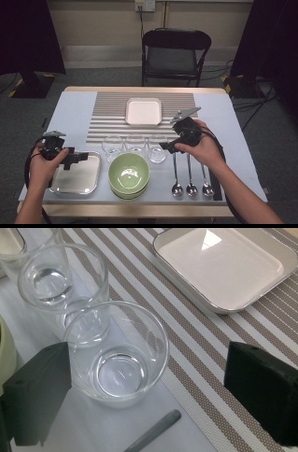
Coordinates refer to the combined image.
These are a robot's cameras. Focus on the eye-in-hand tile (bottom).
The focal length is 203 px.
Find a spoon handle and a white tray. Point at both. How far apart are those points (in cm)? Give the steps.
Spoon handle: pixel (156, 428), depth ≈ 19.1 cm
White tray: pixel (225, 265), depth ≈ 27.6 cm
Difference in the image plane ≈ 21.4 cm
Depth difference = 27.6 − 19.1 = 8.5 cm
Total distance = √(difference in the image plane² + depth difference²) = √(21.4² + 8.5²) = 23.0 cm
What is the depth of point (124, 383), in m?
0.21
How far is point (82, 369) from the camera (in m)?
0.22
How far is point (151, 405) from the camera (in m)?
0.20
